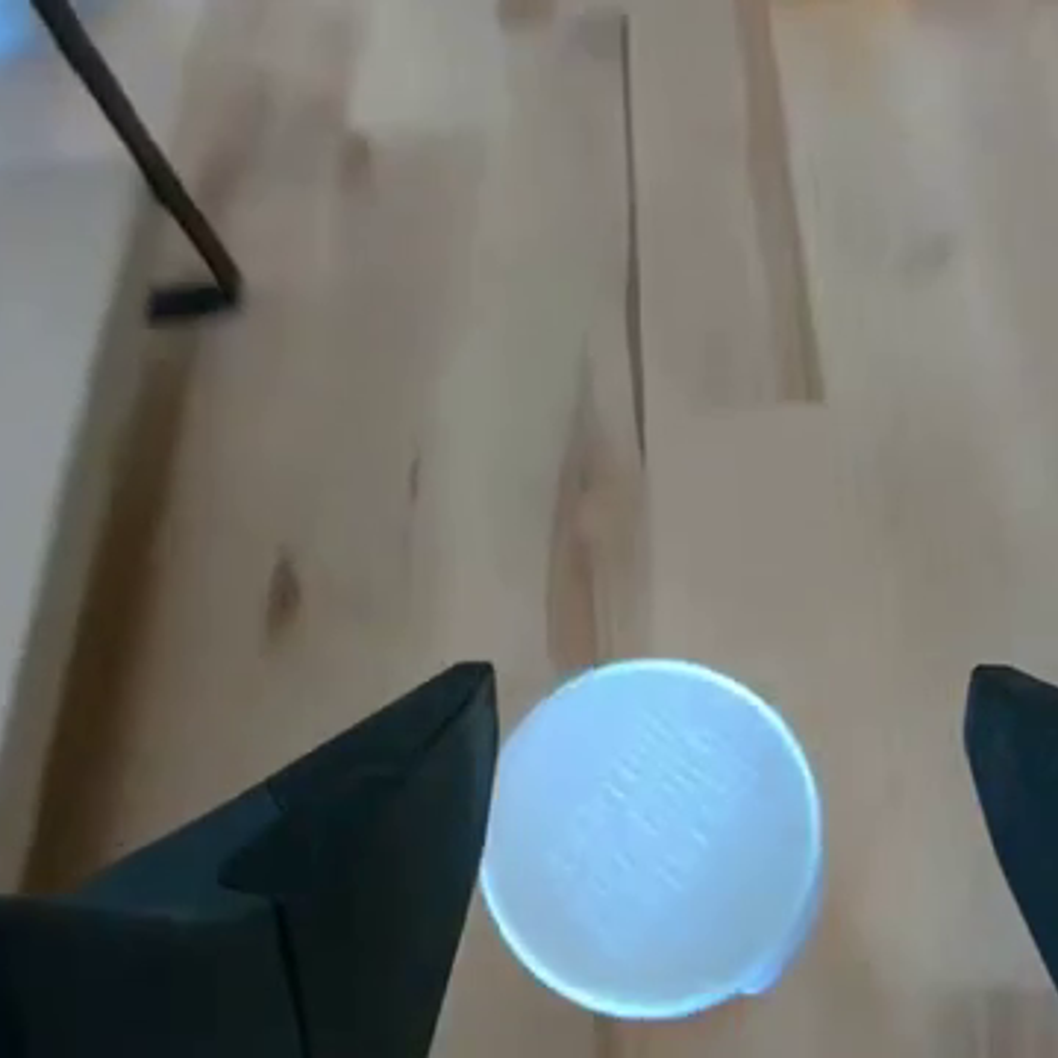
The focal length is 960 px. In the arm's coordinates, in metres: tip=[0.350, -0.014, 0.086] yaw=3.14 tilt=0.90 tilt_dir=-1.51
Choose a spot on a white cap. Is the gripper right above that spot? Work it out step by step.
White cap: at (656, 812)
Going straight down, the gripper lands at: (739, 783)
Offset right in the picture ≈ -0.012 m
Offset up in the picture ≈ -0.004 m
Picture right, in the arm's axes = (cos(yaw), sin(yaw)) = (cos(3.14), sin(3.14)) = (-1.000, 0.002)
Picture up, in the arm's axes = (-sin(yaw), cos(yaw)) = (-0.002, -1.000)
Move = offset right × picture right + offset up × picture up = -0.012 × (-1.000, 0.002) + (-0.004) × (-0.002, -1.000) = (0.012, 0.004) m
Goal = tip + move = (0.350, -0.014) + (0.012, 0.004) = (0.362, -0.010) m
Distance to move = √(0.012² + 0.004²) = 0.013 m
Lined up (within 0.02 m)? 0.013 < 0.02, so yes
